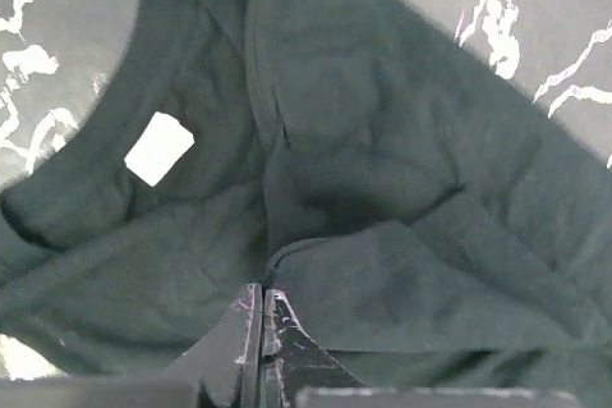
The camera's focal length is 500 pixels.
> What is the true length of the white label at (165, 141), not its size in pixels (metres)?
0.035
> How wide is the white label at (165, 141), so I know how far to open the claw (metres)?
0.022
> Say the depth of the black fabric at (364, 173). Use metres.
0.263
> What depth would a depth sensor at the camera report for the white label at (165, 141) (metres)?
0.257
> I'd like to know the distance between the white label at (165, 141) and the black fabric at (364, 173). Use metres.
0.105
